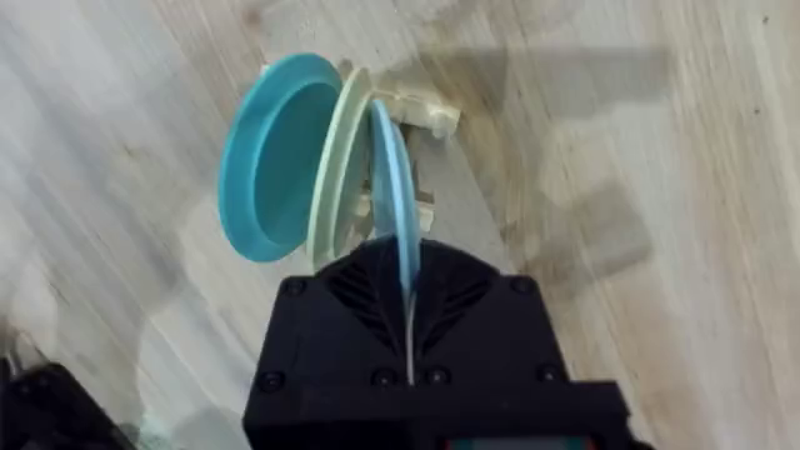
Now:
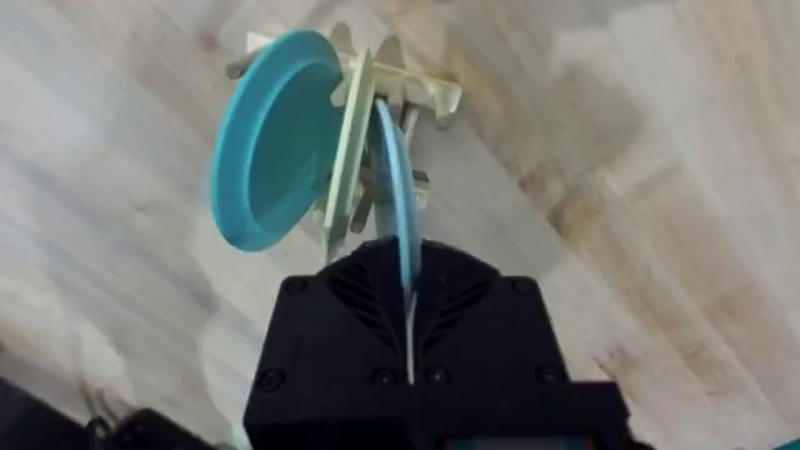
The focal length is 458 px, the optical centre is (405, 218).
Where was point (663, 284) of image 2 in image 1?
[606, 364]
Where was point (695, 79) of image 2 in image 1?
[676, 178]
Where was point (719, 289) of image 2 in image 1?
[656, 383]
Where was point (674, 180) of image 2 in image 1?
[638, 266]
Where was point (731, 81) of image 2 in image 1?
[706, 190]
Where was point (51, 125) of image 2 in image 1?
[72, 47]
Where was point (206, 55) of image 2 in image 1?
[246, 27]
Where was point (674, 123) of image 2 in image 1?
[650, 213]
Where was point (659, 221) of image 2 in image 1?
[616, 302]
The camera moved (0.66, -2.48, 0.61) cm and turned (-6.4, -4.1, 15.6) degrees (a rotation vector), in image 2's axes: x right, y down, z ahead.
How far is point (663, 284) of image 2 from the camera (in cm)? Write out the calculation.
Same point in image 1: (606, 364)
Lens distortion: small
With the camera's turn undone = (606, 364) rotated by (6.4, 4.1, -15.6) degrees = (667, 250)
Shift in y = 250 - 284 = -34 px
Pixels from centre = 250 - 218 = 32 px
Depth = (focal length * move down - pixels from centre * move ahead) / shift = (458 * (-2.48) - 32 * 0.61) / (-34) = (-1135.84 - 19.52) / (-34) = -1155.36 / (-34) = 34.0 cm
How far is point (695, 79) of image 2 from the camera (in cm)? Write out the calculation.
Same point in image 1: (676, 178)
Lens distortion: small
With the camera's turn undone = (676, 178) rotated by (6.4, 4.1, -15.6) degrees = (700, 41)
Shift in y = 41 - 79 = -38 px
Pixels from centre = 41 - 218 = -177 px
Depth = (focal length * move down - pixels from centre * move ahead) / shift = (458 * (-2.48) - (-177) * 0.61) / (-38) = (-1135.84 - (-107.97)) / (-38) = -1027.87 / (-38) = 27.0 cm
